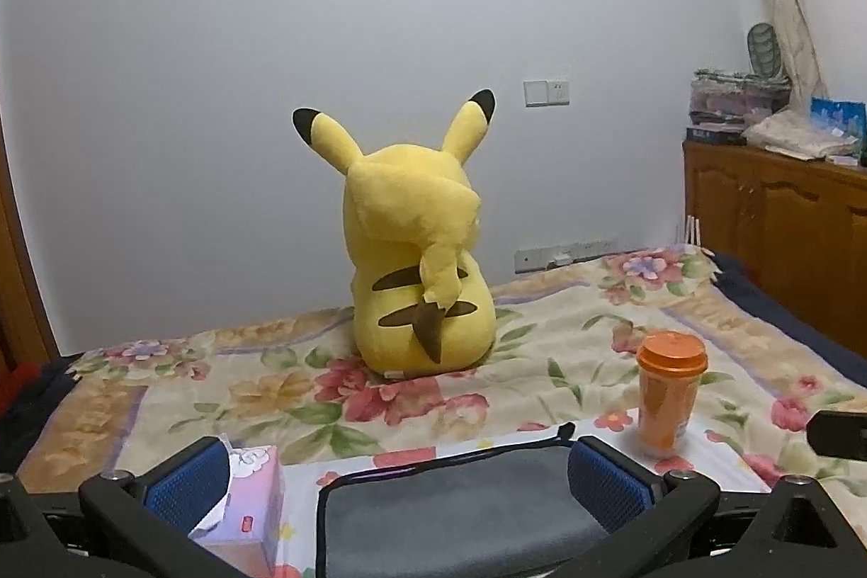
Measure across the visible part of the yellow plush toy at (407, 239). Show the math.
True size ~ 35.8 cm
Endpoints: (397, 144), (421, 374)
Size in the image = sqrt((421 - 397)**2 + (374 - 144)**2) = 231 px
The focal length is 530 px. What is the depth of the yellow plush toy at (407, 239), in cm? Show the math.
Depth = focal length * true size / size in the image = 530 * 35.8 / 231 = 82.1 cm
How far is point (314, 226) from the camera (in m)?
1.74
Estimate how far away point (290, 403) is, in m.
0.80
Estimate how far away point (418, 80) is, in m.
1.61
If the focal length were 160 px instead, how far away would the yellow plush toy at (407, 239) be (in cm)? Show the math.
Depth = focal length * true size / size in the image = 160 * 35.8 / 231 = 24.8 cm
